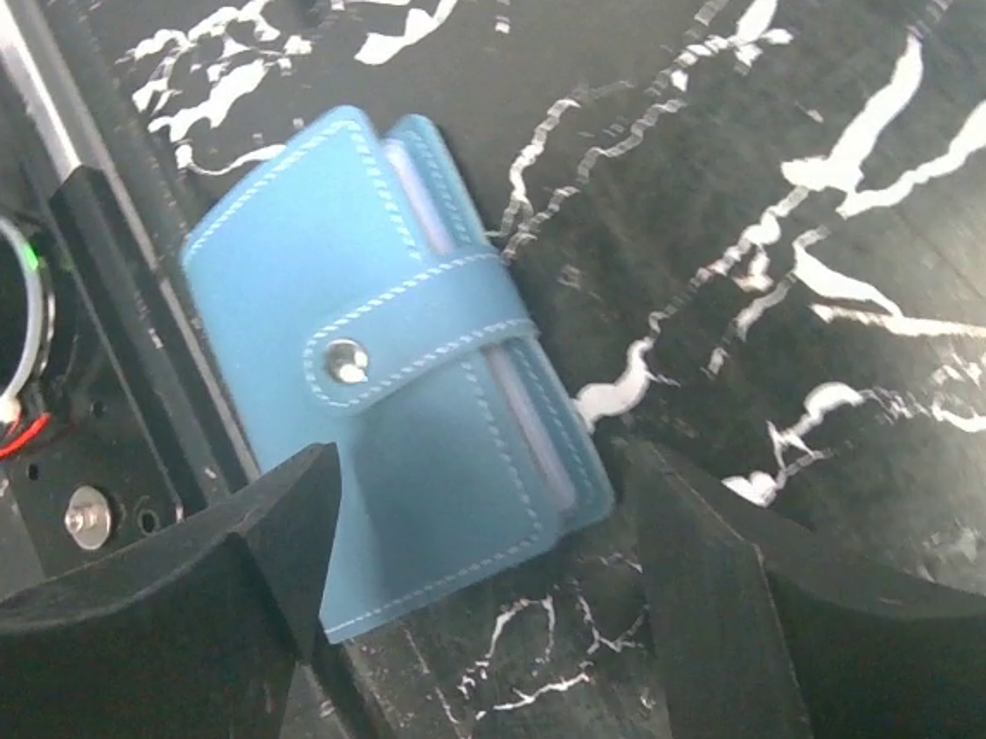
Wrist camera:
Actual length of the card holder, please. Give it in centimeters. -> 10.3 centimetres
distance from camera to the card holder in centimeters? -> 15.6 centimetres
